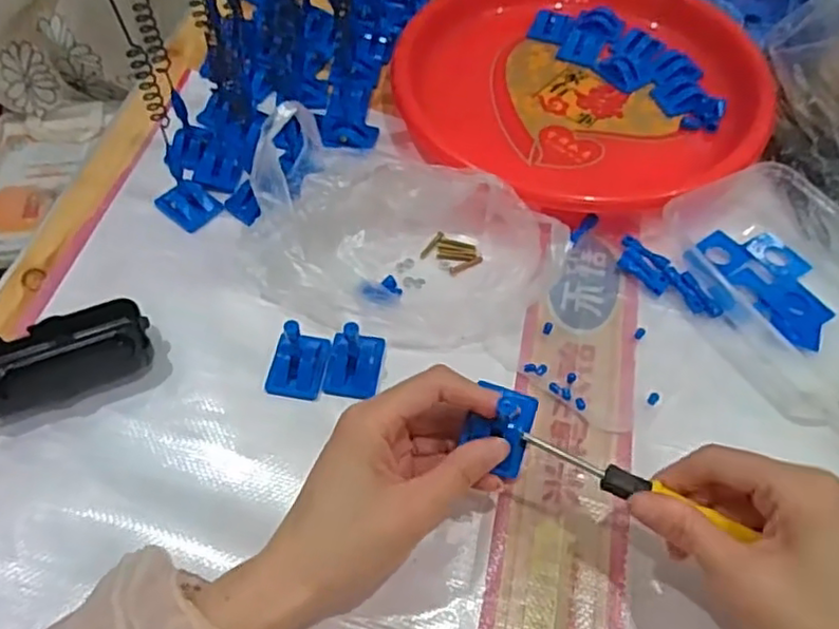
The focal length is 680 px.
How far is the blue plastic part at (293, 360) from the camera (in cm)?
43.0
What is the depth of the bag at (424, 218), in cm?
44.9
